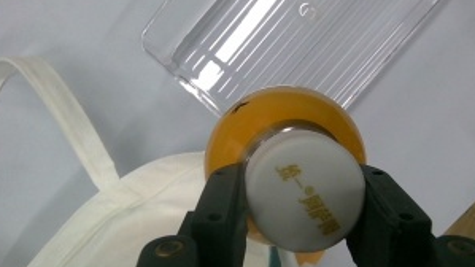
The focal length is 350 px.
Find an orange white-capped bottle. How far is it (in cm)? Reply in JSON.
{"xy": [304, 140], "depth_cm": 8.7}
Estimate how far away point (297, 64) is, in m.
0.339
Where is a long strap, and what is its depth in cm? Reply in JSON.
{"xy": [65, 110], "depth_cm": 28.9}
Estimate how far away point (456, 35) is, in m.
0.337
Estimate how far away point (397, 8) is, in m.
0.332
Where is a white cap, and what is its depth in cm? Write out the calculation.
Location: (304, 178)
Endpoints: (305, 131), (305, 251)
Size in pixels = 251 - 131 = 120 px
Real size: about 3.2 cm
Depth = focal length * real size / size in pixels = 350 * 3.2 / 120 = 9.3 cm
